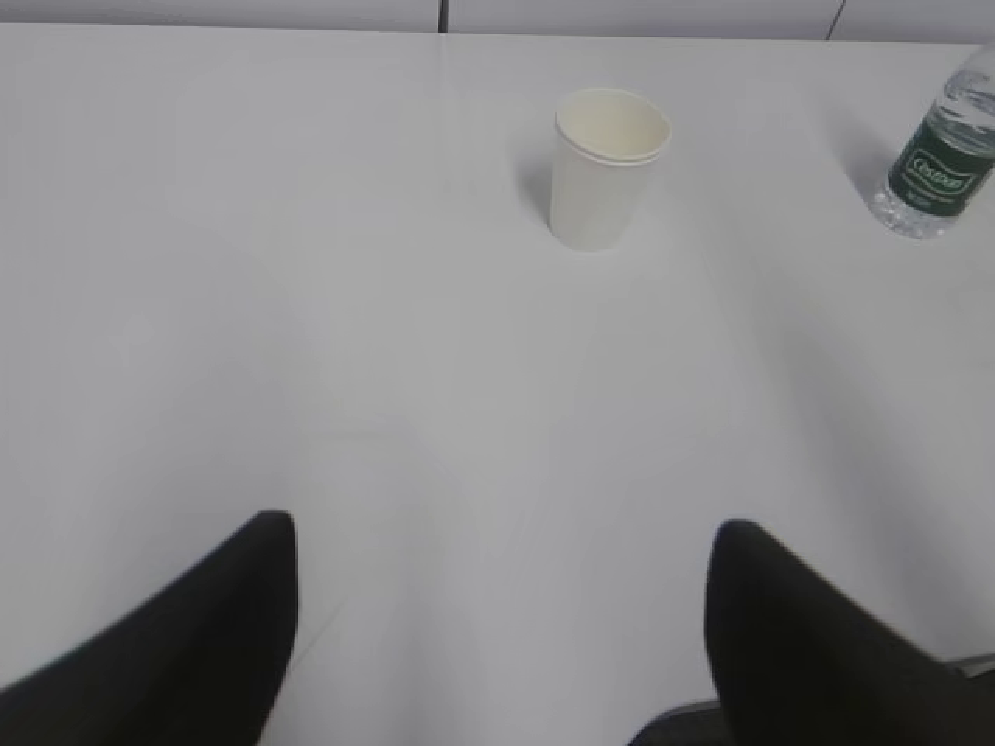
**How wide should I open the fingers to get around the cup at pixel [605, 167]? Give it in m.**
0.06 meters, roughly.

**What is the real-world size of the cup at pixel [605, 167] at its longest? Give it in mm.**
My estimate is 99 millimeters.

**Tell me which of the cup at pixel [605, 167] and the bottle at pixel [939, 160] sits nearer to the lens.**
The cup is closer.

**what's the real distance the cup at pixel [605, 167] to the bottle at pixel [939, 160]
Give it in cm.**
They're about 25 centimeters apart.

